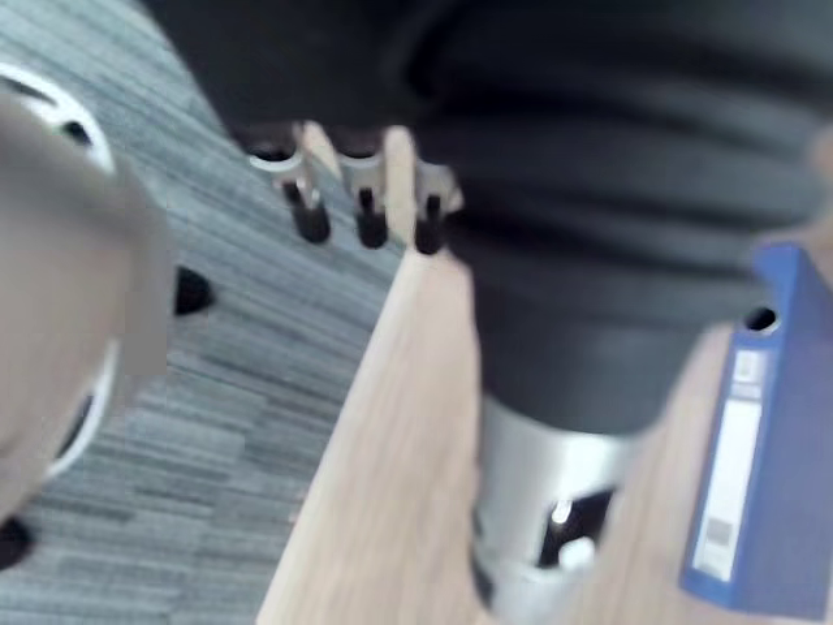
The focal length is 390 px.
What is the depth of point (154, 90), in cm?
51.3
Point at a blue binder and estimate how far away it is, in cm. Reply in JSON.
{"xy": [759, 554], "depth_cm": 30.6}
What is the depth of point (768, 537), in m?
0.312
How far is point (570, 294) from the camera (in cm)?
5.3
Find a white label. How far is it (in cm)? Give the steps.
Position in the image: (721, 520)
Opposite edges: (710, 574), (745, 401)
Apparent size = √((745 - 710)² + (574 - 401)²) = 177 px
Real size ≈ 13.8 cm
Depth = focal length · real size / apparent size = 390 · 13.8 / 177 = 30.4 cm
